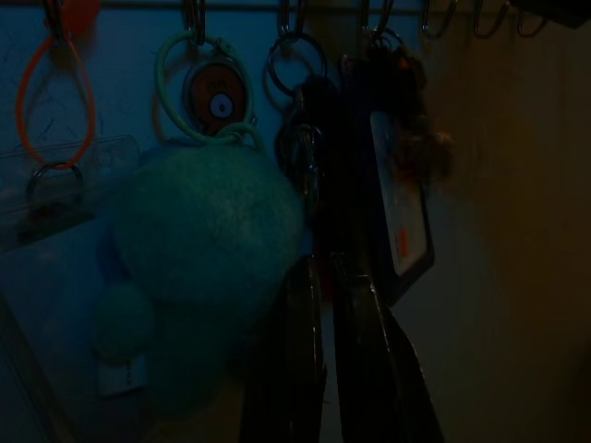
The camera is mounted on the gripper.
Q1. Tell me the distance from the viewpoint to the point at 168,251.
[A] 0.020 meters
[B] 0.033 meters
[C] 0.093 meters
[D] 0.056 meters
A1. C

Q2. What's the camera's distance to the teal fluffy ball at 208,241?
[A] 0.043 meters
[B] 0.020 meters
[C] 0.092 meters
A2. C

Q3. What's the distance between the point at 208,134 and the teal fluffy ball at 208,241?
[A] 0.028 meters
[B] 0.084 meters
[C] 0.049 meters
A3. C

